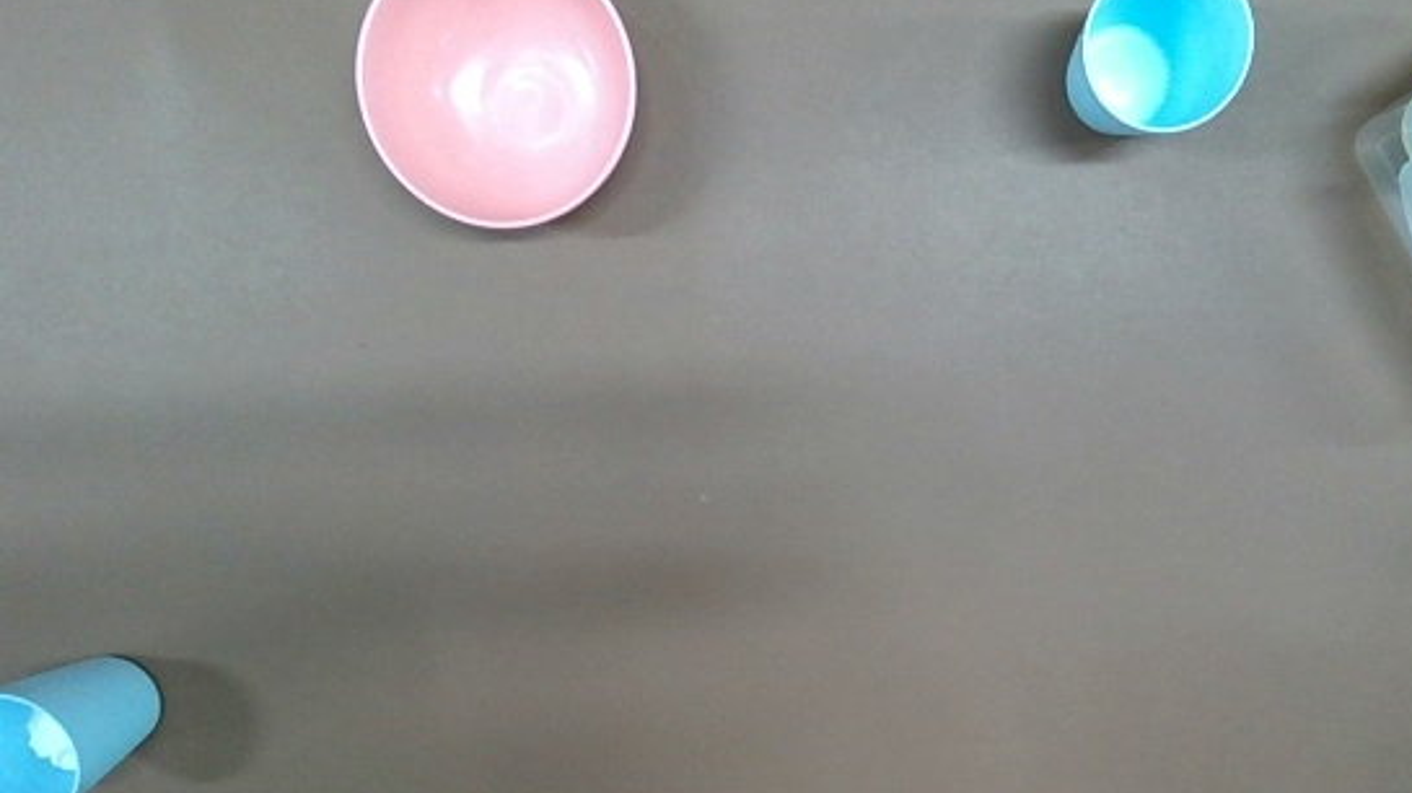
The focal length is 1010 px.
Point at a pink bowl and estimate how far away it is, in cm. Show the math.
Pixel: (498, 84)
Endpoints: (373, 141), (618, 18)
Apparent span = √((618 - 373)² + (141 - 18)²) = 274 px
Actual span ≈ 13.3 cm
Depth = focal length × actual span / apparent span = 1010 × 13.3 / 274 = 49.0 cm
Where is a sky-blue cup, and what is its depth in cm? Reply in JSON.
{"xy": [1167, 45], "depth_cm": 50.6}
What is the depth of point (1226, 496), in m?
0.567
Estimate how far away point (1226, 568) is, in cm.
57.5
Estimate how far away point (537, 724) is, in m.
0.599
